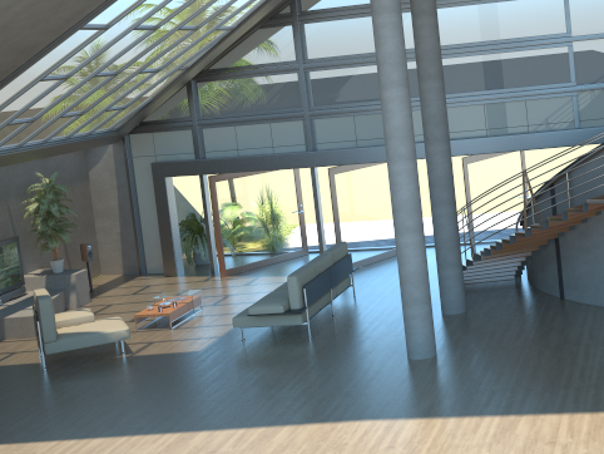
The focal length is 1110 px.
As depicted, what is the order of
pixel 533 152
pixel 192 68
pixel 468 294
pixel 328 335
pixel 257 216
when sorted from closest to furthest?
pixel 328 335
pixel 468 294
pixel 192 68
pixel 257 216
pixel 533 152

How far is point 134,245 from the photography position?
23.2 m

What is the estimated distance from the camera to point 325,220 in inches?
1107

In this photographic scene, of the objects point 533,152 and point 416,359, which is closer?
point 416,359

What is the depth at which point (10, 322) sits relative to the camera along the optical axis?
60.8 ft

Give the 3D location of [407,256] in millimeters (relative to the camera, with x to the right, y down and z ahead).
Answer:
(1333, 373, 14002)

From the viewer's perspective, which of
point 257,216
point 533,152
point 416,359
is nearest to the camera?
point 416,359

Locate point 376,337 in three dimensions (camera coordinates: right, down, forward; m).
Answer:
(1.04, 1.54, 15.57)

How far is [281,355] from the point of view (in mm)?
15306

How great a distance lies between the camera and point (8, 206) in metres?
20.7

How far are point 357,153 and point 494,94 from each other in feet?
8.93

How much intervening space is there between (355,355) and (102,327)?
155 inches

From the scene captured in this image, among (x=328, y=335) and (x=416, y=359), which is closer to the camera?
(x=416, y=359)

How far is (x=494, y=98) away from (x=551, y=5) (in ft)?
6.33

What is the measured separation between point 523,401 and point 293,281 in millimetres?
4871

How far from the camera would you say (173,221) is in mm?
22407

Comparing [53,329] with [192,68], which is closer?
[53,329]

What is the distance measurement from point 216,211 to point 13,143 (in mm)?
4386

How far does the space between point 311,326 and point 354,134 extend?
5047mm

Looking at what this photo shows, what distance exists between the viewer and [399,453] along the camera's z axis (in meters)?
11.0

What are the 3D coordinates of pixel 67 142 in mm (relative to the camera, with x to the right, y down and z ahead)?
(-4141, -1518, 20324)

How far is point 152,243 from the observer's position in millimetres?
23007

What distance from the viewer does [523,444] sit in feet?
35.1
